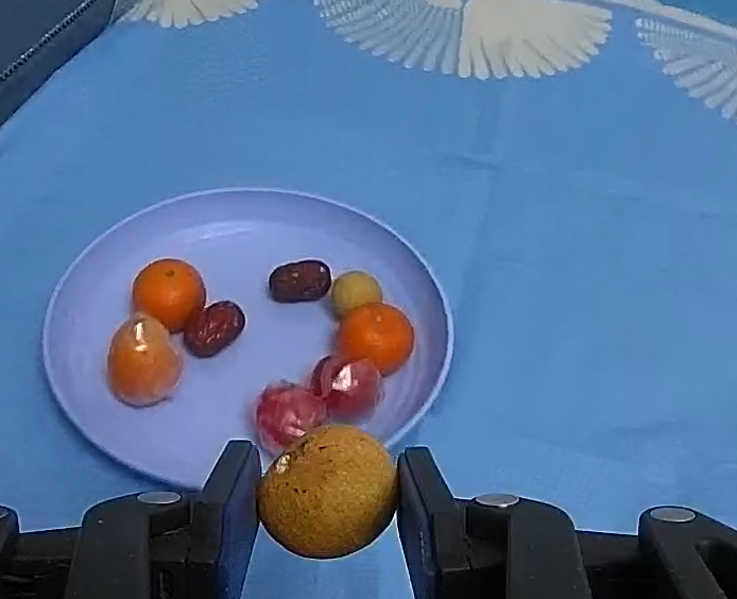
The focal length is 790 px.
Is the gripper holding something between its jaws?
Yes, the gripper is holding a round brownish-yellow fruit.
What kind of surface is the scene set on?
A blue cloth with white patterns
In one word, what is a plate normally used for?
Serving
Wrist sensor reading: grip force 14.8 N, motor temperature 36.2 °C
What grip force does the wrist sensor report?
14.8 N
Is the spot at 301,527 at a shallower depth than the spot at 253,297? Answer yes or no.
yes
